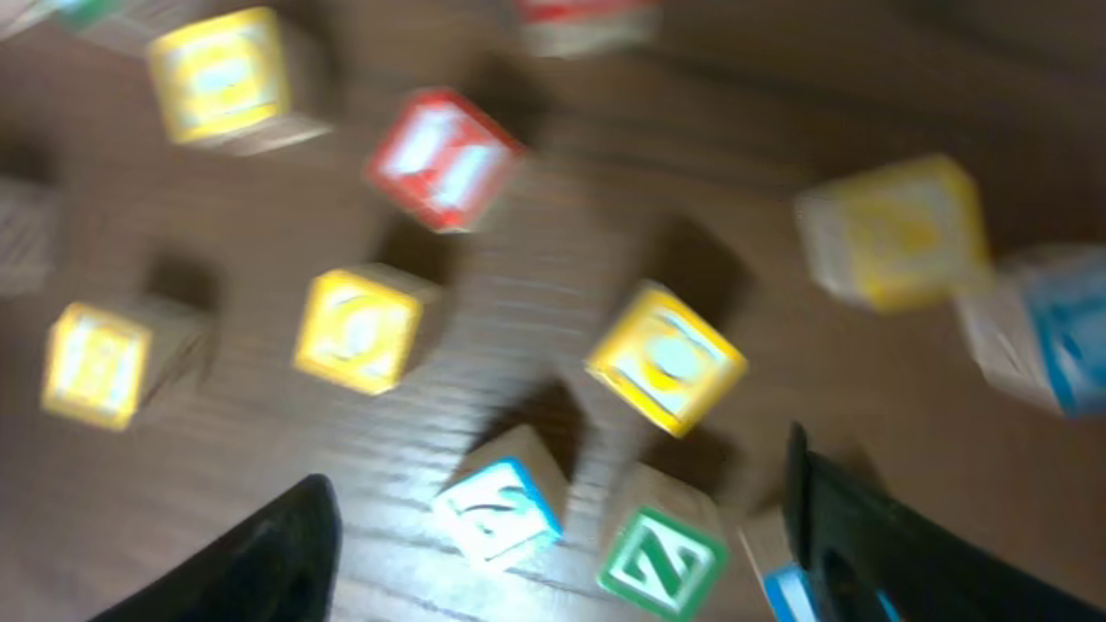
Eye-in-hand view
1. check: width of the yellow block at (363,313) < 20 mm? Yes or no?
No
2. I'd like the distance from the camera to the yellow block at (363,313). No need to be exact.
0.16 m
